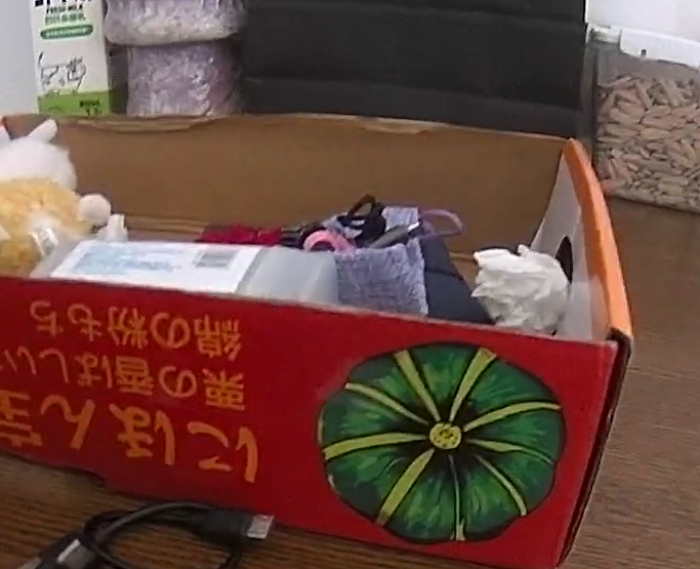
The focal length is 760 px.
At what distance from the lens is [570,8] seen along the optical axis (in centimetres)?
48.8

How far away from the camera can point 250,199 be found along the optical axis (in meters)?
0.407

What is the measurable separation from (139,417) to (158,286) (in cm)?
3.6

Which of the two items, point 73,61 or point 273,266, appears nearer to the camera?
point 273,266

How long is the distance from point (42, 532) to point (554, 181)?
28.0 centimetres

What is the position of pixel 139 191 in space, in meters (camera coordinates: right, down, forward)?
(-0.117, -0.055, 0.420)

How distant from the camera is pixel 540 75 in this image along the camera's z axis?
51.5 cm

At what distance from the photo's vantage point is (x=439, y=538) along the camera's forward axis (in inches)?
7.43

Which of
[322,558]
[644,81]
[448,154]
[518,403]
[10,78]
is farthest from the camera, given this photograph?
[10,78]

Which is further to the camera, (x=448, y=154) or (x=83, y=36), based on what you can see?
(x=83, y=36)

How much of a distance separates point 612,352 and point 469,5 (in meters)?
0.416

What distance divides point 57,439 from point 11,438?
0.72 inches

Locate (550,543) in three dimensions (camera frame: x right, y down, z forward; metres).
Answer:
(0.053, 0.064, 0.182)

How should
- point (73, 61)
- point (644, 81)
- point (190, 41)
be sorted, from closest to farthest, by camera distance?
point (644, 81) → point (190, 41) → point (73, 61)

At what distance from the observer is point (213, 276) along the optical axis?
0.628ft

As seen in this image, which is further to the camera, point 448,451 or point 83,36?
point 83,36

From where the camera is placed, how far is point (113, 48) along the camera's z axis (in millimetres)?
644

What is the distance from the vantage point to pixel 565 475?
17.2 centimetres

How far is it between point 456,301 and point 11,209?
0.171 m

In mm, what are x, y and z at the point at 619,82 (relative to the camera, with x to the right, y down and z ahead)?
(191, -148, 506)

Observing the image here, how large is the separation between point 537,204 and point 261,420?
0.766 feet

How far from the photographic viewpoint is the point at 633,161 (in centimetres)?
52.6

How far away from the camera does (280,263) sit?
19.6 centimetres
